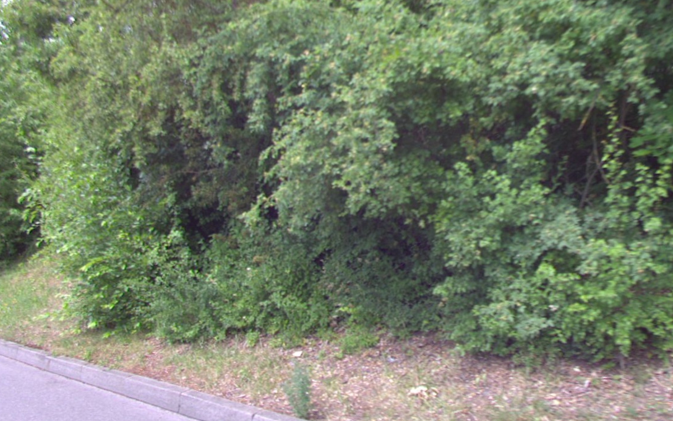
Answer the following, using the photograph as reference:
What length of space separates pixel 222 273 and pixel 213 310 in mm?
595

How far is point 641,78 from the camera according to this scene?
3939 mm

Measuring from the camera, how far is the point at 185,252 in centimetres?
715

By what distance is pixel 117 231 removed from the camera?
798 cm

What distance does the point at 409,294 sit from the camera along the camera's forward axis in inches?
223

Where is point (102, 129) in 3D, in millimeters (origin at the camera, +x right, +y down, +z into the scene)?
(-2972, -1000, 8063)

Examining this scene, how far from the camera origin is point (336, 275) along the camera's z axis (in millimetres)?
6148

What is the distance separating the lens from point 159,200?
24.8ft

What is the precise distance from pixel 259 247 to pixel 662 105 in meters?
4.14

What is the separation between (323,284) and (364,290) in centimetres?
55

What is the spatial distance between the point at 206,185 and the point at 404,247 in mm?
2484

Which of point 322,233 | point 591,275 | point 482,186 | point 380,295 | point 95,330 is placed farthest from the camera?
point 95,330

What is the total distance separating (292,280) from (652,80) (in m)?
3.76

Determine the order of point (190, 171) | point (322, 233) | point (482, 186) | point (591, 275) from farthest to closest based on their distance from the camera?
1. point (190, 171)
2. point (322, 233)
3. point (482, 186)
4. point (591, 275)

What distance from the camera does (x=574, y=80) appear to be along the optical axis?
4043mm

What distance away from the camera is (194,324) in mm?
6920

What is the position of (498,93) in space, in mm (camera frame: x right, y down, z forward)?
(1257, -879, 4780)

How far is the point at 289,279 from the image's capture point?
6.33 m

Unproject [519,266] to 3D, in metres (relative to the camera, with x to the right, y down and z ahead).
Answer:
(1.36, 0.40, 4.51)

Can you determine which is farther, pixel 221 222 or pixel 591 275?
pixel 221 222

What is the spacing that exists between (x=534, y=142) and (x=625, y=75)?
2.28 feet

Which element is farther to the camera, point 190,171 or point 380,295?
point 190,171

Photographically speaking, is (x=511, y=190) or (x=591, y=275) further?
(x=511, y=190)
